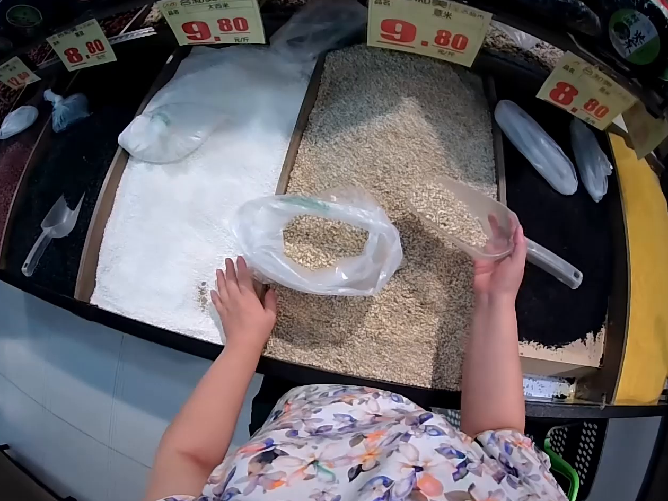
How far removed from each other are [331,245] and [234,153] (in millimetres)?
300

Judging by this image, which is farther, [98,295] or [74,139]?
[74,139]

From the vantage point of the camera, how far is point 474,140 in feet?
2.049

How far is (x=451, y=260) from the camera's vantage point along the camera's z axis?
570mm

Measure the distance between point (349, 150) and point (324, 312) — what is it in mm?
289

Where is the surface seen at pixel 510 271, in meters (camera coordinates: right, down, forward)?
(0.241, 0.022, 0.398)

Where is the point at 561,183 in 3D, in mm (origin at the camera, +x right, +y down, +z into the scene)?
(488, -158, 565)

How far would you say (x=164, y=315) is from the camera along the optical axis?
0.553 m

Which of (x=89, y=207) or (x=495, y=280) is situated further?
(x=89, y=207)

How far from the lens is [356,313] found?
54.6cm

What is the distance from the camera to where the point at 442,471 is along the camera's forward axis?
0.218 meters

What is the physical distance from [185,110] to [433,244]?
1.902 ft

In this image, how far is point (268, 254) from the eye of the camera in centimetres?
42.9

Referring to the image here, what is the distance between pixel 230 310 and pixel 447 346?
374mm

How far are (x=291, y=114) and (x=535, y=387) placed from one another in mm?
819

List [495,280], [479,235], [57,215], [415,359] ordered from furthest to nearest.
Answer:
[57,215] > [415,359] > [479,235] > [495,280]

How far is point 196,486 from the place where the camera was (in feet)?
0.779

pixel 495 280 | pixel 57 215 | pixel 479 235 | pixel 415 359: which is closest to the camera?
pixel 495 280

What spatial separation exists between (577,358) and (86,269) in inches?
43.05

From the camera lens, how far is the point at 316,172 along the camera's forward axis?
586mm

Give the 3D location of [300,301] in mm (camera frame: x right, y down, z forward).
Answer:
(-58, 87, 559)

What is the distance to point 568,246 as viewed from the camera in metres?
0.566
